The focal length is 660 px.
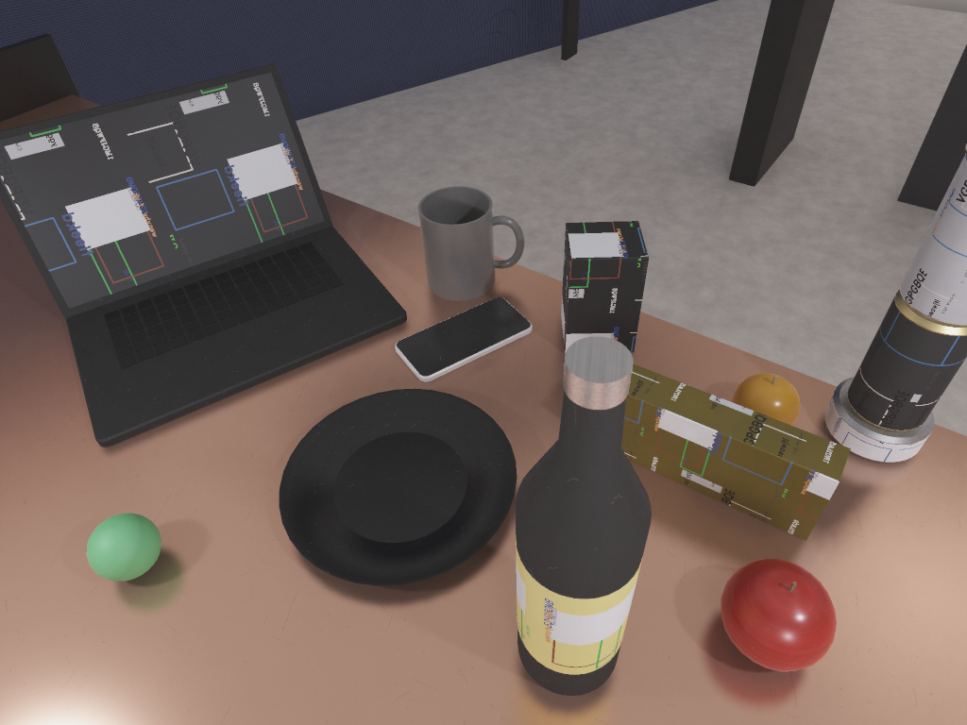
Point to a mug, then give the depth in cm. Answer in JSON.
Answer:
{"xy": [462, 245], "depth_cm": 74.9}

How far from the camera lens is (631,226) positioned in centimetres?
67.8

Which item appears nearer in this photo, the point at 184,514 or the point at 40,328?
the point at 184,514

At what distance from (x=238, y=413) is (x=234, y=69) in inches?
103.99

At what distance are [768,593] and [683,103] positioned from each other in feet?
9.936

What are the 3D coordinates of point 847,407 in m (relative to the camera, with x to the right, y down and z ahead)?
(0.337, 0.041, 0.613)

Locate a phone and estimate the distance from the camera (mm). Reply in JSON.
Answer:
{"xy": [462, 338], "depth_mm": 743}

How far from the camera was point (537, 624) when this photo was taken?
0.417m

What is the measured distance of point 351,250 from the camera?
869 mm

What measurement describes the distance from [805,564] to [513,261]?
44.9cm

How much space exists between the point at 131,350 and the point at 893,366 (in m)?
0.762

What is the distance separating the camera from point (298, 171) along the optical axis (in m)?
0.878

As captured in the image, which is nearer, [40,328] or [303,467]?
[303,467]

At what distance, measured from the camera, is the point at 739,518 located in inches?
22.59

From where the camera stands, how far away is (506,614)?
522mm

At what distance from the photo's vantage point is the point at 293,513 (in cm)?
57.9

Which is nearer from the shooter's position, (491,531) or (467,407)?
(491,531)

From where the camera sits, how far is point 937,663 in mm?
482

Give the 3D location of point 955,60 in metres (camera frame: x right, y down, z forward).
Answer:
(2.333, -1.492, 3.276)
